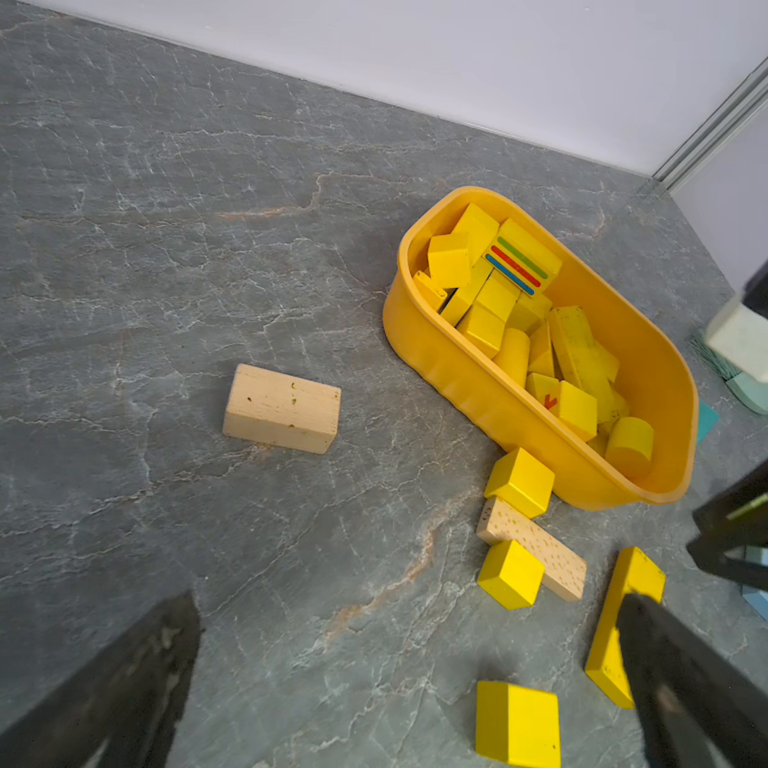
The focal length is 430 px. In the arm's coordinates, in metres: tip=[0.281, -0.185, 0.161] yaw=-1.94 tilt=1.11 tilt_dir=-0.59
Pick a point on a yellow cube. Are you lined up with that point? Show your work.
Yellow cube: pixel (520, 481)
Spot straight below the gripper: (271, 659)
Offset right in the image ~ 0.135 m
Offset up in the image ~ 0.091 m
Image right, in the arm's axes = (cos(yaw), sin(yaw)) = (cos(-1.94), sin(-1.94)) = (-0.361, -0.933)
Image up, in the arm's axes = (-sin(yaw), cos(yaw)) = (0.933, -0.361)
Move = offset right * image right + offset up * image up = 0.135 * (-0.361, -0.933) + 0.091 * (0.933, -0.361) = (0.036, -0.159) m
Target = tip + move = (0.281, -0.185) + (0.036, -0.159) = (0.317, -0.344) m
Length of the move = sqrt(0.036**2 + (-0.159)**2) = 0.163 m
Lined up (within 0.02 m)? 0.163 >= 0.02, so no
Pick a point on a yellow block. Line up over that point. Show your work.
Yellow block: pixel (515, 713)
Spot straight below the gripper: (271, 659)
Offset right in the image ~ 0.115 m
Offset up in the image ~ -0.020 m
Image right, in the arm's axes = (cos(yaw), sin(yaw)) = (cos(-1.94), sin(-1.94)) = (-0.361, -0.933)
Image up, in the arm's axes = (-sin(yaw), cos(yaw)) = (0.933, -0.361)
Move = offset right * image right + offset up * image up = 0.115 * (-0.361, -0.933) + (-0.020) * (0.933, -0.361) = (-0.060, -0.100) m
Target = tip + move = (0.281, -0.185) + (-0.060, -0.100) = (0.221, -0.285) m
Length of the move = sqrt((-0.060)**2 + (-0.100)**2) = 0.117 m
Already lined up (within 0.02 m)? 0.117 >= 0.02, so no
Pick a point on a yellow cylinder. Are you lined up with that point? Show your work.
Yellow cylinder: pixel (515, 342)
Spot straight below the gripper: (271, 659)
Offset right in the image ~ 0.151 m
Offset up in the image ~ 0.200 m
Image right, in the arm's axes = (cos(yaw), sin(yaw)) = (cos(-1.94), sin(-1.94)) = (-0.361, -0.933)
Image up, in the arm's axes = (-sin(yaw), cos(yaw)) = (0.933, -0.361)
Move = offset right * image right + offset up * image up = 0.151 * (-0.361, -0.933) + 0.200 * (0.933, -0.361) = (0.132, -0.213) m
Target = tip + move = (0.281, -0.185) + (0.132, -0.213) = (0.413, -0.398) m
Length of the move = sqrt(0.132**2 + (-0.213)**2) = 0.251 m
Lined up (within 0.02 m)? 0.251 >= 0.02, so no
